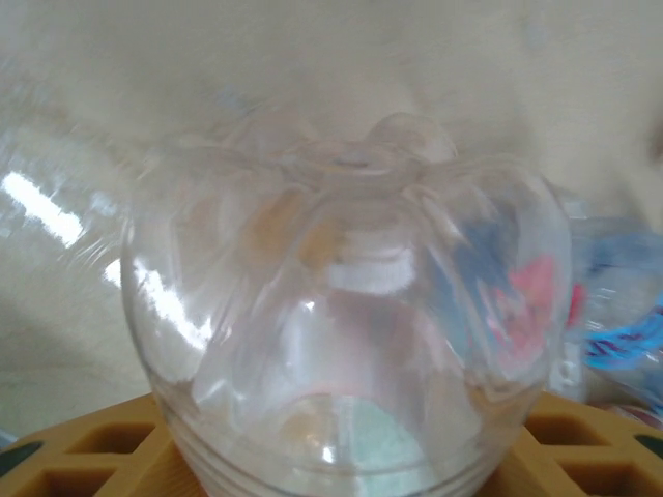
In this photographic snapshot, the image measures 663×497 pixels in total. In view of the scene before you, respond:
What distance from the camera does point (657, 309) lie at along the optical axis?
0.20m

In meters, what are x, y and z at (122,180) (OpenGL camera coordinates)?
(-0.082, 0.026, -0.161)

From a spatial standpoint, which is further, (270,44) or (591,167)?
(591,167)

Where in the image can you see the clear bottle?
[352, 312]

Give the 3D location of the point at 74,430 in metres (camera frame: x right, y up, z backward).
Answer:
(-0.043, -0.032, -0.068)

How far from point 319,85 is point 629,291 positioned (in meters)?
0.18

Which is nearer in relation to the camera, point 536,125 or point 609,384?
point 536,125

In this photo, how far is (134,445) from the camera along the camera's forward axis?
0.231 feet

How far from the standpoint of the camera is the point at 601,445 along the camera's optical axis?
62 mm

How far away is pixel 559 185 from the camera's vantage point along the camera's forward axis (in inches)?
8.76

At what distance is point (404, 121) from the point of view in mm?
186

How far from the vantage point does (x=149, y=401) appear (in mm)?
79

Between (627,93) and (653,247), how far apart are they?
0.09m

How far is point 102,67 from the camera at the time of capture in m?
0.15

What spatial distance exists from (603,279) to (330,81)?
16.5 centimetres

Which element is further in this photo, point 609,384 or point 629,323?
point 609,384

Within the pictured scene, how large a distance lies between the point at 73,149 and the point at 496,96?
188mm

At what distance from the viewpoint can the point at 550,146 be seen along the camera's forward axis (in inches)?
8.37
